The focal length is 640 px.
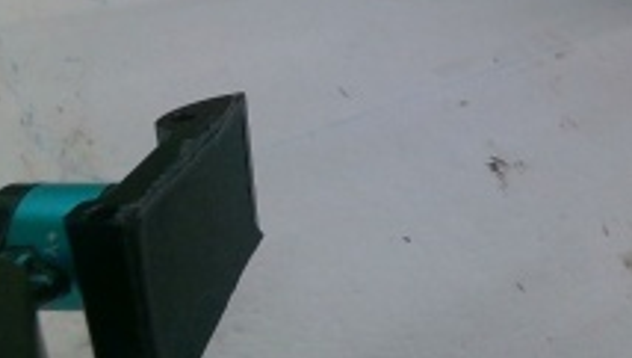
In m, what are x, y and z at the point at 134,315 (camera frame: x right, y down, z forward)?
(-0.019, 0.014, 0.075)

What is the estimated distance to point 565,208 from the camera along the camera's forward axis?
0.195m

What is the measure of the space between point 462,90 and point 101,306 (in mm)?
177

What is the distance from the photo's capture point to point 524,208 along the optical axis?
193 millimetres

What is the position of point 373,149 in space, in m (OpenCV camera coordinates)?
(0.019, -0.010, 0.205)

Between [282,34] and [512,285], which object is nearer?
[512,285]

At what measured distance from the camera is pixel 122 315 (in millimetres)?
75

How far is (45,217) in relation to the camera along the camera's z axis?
0.276 feet

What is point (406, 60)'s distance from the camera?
23.7cm

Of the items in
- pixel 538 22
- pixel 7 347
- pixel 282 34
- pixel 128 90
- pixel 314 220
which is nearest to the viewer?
pixel 7 347

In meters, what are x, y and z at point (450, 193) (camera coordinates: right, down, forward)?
(0.042, 0.005, 0.195)

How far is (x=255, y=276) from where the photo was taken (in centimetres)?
17.2

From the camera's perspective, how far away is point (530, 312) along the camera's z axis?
169 millimetres

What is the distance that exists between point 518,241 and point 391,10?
0.118m

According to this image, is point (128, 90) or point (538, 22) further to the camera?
point (538, 22)

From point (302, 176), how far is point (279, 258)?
30 millimetres

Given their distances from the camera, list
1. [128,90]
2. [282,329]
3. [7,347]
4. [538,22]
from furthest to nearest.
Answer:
1. [538,22]
2. [128,90]
3. [282,329]
4. [7,347]

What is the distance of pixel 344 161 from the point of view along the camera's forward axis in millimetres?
201

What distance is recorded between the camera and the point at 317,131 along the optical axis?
8.22 inches

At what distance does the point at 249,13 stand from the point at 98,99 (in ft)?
0.220

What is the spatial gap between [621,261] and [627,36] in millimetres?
128

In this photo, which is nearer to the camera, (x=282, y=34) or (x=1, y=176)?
(x=1, y=176)

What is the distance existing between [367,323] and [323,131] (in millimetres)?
69
